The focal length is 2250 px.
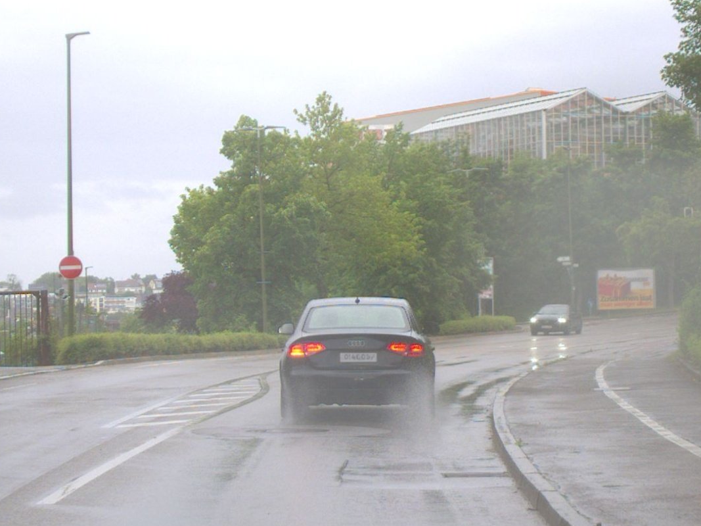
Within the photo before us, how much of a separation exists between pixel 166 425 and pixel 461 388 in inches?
131

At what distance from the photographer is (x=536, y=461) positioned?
1770 centimetres

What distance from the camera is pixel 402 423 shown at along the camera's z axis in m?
24.4

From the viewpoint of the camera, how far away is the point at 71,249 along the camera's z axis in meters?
56.1

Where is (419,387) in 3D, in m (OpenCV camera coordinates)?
(0.74, 1.33, 24.28)

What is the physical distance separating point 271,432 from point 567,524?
9.06m

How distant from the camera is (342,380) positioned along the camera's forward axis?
2438cm

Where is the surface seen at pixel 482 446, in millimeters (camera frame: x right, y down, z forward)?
(1225, 1692, 20905)

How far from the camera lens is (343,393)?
24491 millimetres

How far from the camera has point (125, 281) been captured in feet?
185

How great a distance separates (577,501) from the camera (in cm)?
1460

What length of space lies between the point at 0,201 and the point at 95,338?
1793cm

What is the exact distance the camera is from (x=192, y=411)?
27.5 metres

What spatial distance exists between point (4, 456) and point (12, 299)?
36736 mm

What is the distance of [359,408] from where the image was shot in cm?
2453

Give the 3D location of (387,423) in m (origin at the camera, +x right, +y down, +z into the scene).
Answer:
(0.40, 1.72, 24.33)
